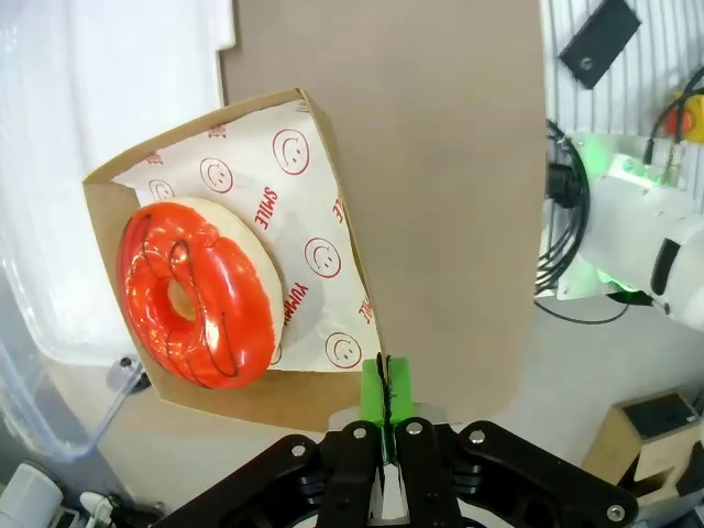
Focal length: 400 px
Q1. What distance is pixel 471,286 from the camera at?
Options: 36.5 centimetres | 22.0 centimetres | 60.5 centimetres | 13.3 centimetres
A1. 36.5 centimetres

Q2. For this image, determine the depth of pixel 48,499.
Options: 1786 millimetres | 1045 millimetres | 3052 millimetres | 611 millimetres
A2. 1786 millimetres

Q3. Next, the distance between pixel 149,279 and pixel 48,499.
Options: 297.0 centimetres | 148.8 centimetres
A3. 297.0 centimetres

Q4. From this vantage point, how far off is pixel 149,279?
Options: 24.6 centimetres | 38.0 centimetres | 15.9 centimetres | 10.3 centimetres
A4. 15.9 centimetres

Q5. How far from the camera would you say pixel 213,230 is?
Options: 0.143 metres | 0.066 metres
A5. 0.143 metres

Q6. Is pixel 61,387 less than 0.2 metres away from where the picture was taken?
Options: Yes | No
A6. No

